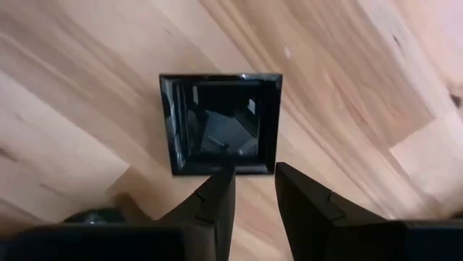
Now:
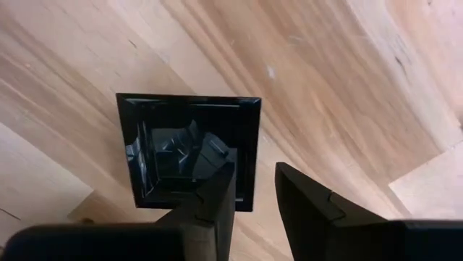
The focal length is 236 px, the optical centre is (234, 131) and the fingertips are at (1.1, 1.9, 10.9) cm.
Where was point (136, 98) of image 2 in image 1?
[173, 78]
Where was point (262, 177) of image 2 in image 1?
[282, 149]
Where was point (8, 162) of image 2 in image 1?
[56, 143]
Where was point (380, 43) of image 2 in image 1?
[380, 23]
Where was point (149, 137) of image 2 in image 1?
[183, 113]
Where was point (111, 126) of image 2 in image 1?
[147, 105]
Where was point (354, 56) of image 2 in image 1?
[357, 35]
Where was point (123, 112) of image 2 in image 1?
[163, 89]
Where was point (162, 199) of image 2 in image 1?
[195, 170]
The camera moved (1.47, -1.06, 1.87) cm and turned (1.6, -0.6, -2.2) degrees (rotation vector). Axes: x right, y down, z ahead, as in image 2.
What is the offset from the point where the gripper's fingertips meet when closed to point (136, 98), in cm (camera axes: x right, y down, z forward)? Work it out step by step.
In image 1: (173, 78)
Lens distortion: small
With the camera's turn undone = (173, 78) rotated by (-1.6, 0.6, 2.2) degrees = (178, 83)
Parallax in x = 178 - 136 = 42 px
Pixels from centre = 178 - 234 = -56 px
Depth = (focal length * move right - pixels from centre * move ahead) / parallax = (236 * 1.47 - (-56) * 1.87) / 42 = (346.92 - (-104.72)) / 42 = 451.64 / 42 = 10.8 cm
Right of the camera = (x - centre x) * depth / focal length = (136 - 234) * 10.8 / 236 = -4.5 cm
Down from the camera = (y - centre y) * depth / focal length = (98 - 131) * 10.8 / 236 = -1.5 cm
From the fingertips = (right, down, depth) - fingertips = (-4.5, -1.5, 10.8) - (1.1, 1.9, 10.9) = (-5.6, -3.4, -0.1) cm
Is that point where the fingertips would close? no
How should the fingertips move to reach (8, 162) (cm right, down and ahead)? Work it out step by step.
In image 1: (56, 143)
Lens distortion: small
With the camera's turn undone = (56, 143) rotated by (-1.6, 0.6, 2.2) degrees = (59, 143)
Parallax in x = 59 - 8 = 51 px
Pixels from centre = 59 - 234 = -175 px
Depth = (focal length * move right - pixels from centre * move ahead) / parallax = (236 * 1.47 - (-175) * 1.87) / 51 = (346.92 - (-327.25)) / 51 = 674.17 / 51 = 13.2 cm
Right of the camera ≈ -12.8 cm
Down from the camera ≈ 1.8 cm
From the fingertips = (right, down, depth) - fingertips = (-12.8, 1.8, 13.2) - (1.1, 1.9, 10.9) = (-13.9, -0.1, 2.3) cm
Is that point where the fingertips would close? no
